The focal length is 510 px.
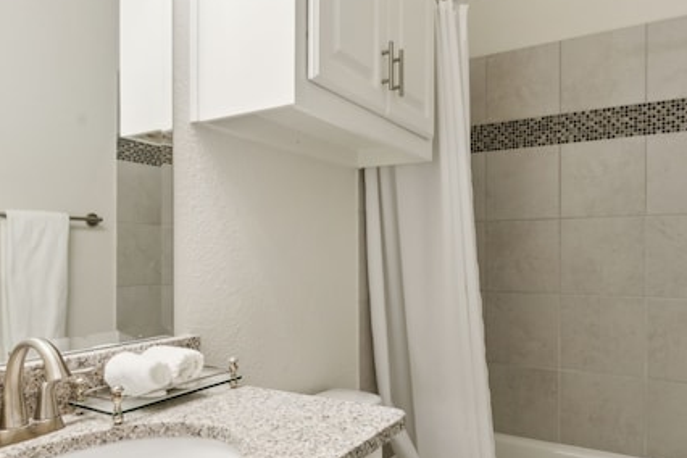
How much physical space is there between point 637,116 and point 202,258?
1710mm

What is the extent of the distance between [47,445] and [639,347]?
6.44 ft

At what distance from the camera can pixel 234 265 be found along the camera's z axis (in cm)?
125

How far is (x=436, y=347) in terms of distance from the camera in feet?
5.37

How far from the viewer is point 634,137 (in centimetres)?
193

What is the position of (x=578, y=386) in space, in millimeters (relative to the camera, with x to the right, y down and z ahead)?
(951, 638, 2010)

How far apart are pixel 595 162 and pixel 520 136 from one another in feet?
1.07

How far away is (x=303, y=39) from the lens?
1.00 m

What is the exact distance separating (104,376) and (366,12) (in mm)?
946

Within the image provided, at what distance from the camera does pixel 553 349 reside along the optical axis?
207 centimetres

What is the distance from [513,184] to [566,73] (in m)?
0.49

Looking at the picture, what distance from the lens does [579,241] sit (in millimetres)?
2023

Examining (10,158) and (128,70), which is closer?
(10,158)

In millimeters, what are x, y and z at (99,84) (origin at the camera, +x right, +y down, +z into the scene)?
(-473, -279, 1000)

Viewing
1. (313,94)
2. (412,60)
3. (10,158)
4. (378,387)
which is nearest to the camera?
(10,158)

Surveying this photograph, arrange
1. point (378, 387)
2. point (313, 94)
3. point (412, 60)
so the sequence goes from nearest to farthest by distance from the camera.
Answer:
point (313, 94) < point (412, 60) < point (378, 387)

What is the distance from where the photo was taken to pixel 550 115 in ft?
6.90

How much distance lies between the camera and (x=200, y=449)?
78 centimetres

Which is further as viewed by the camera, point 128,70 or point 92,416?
point 128,70

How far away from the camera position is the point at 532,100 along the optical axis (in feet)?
7.04

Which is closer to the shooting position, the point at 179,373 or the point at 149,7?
the point at 179,373

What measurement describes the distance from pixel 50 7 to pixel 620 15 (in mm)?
1976

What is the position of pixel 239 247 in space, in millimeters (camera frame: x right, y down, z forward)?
(-258, 47, 1267)
